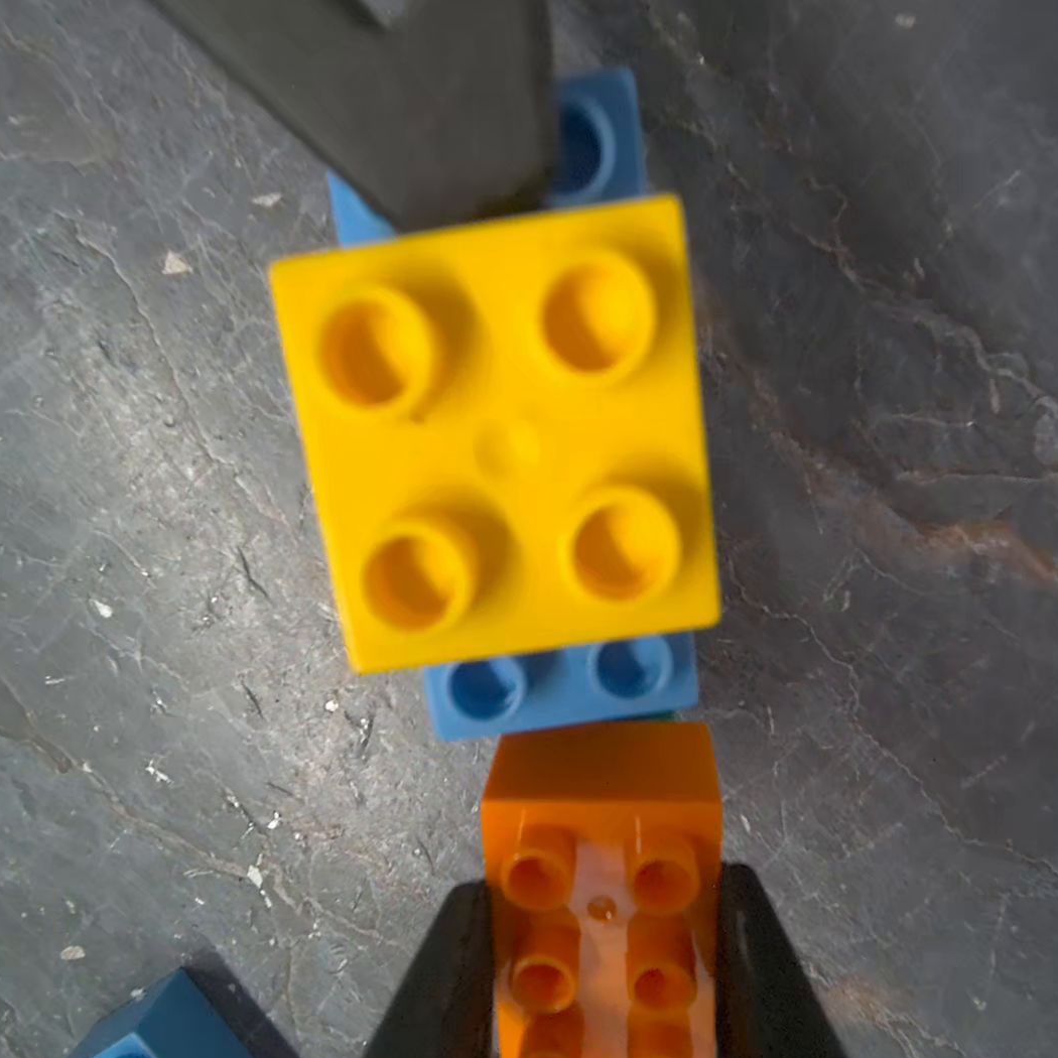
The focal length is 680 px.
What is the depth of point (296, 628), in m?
0.160
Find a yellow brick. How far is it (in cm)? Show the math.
Pixel: (491, 352)
Edge pixels: (308, 464), (701, 409)
Apparent span = √((701 - 308)² + (464 - 409)²) = 397 px
Physical span ≈ 3.1 cm
Depth = focal length · physical span / apparent span = 680 · 3.1 / 397 = 5.3 cm
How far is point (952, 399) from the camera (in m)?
0.147
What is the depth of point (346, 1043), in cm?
18.0
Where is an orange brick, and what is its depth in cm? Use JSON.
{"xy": [605, 796], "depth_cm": 9.0}
